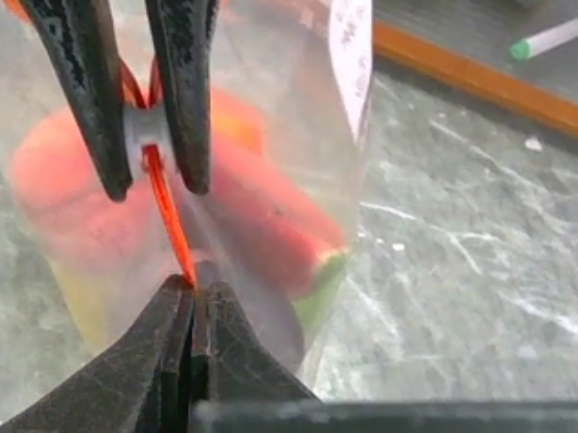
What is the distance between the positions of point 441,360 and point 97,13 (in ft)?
1.047

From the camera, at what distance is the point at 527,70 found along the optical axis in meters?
0.544

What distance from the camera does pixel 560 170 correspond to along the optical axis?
0.510 meters

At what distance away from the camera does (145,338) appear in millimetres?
107

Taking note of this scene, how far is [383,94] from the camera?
0.509 m

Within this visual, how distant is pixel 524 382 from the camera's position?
418 millimetres

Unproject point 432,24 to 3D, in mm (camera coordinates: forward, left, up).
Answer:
(541, -96, 129)

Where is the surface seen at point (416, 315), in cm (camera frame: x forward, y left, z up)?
(42.4, -6.6, -5.2)

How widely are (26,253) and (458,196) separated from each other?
24.9cm

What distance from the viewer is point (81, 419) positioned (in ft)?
0.263

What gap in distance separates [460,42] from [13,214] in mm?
313

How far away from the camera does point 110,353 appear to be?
0.335 feet

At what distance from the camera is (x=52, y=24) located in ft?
0.422

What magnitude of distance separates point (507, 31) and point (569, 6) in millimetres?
61

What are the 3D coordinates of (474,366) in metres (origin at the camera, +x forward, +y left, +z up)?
(0.416, -0.094, -0.077)

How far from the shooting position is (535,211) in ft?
1.594

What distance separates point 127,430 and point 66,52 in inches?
3.10
